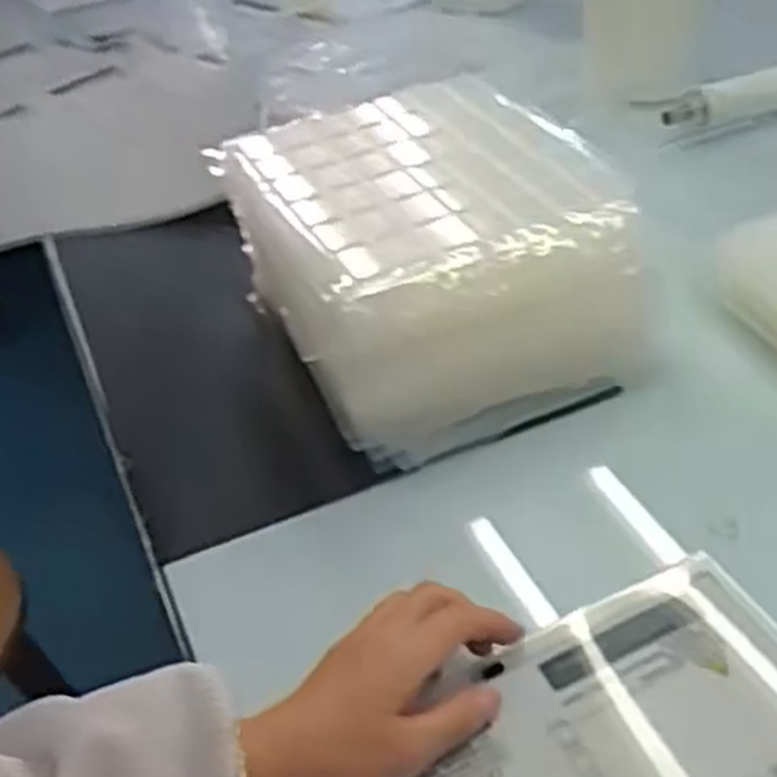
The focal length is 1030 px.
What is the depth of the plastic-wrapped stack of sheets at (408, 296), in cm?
80.5
